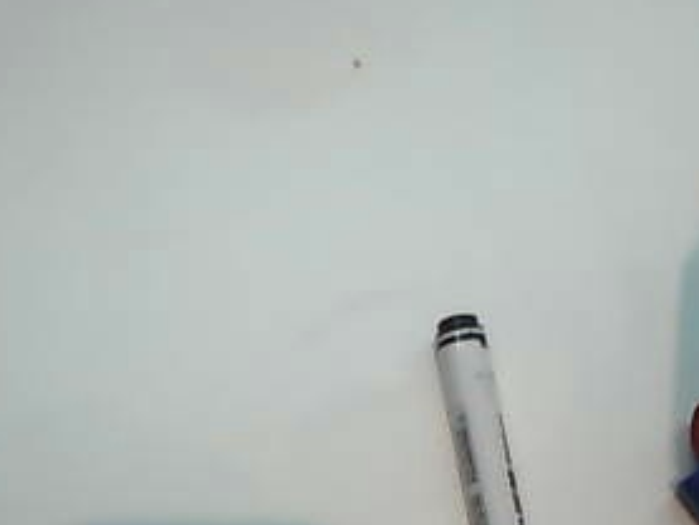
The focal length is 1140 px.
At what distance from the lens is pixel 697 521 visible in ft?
1.104

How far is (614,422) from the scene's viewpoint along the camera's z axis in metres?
0.350

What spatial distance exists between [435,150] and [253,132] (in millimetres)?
61

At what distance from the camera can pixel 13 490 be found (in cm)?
34.5

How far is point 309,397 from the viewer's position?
1.165ft

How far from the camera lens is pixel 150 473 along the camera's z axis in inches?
13.64

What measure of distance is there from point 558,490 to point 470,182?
10.7cm

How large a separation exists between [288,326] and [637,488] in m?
0.120

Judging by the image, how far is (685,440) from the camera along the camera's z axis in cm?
34.7

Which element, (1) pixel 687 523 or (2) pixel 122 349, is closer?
(1) pixel 687 523

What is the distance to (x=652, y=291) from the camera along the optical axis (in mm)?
367

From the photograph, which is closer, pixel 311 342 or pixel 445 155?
pixel 311 342

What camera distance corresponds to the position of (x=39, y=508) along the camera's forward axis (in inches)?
13.50

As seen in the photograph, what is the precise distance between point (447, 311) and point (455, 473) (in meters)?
0.053

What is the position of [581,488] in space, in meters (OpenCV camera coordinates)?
(0.071, 0.069, 0.342)

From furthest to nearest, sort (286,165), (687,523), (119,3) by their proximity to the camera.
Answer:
(119,3) > (286,165) > (687,523)

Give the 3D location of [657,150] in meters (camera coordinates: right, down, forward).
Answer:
(0.104, -0.038, 0.387)

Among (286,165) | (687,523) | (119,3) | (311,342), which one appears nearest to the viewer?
(687,523)

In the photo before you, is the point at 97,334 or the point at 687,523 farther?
the point at 97,334

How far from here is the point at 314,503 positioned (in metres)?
0.341

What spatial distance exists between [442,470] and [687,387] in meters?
0.082

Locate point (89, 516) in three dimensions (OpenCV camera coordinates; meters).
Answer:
(-0.078, 0.076, 0.341)

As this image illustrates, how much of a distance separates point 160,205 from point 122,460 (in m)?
0.086
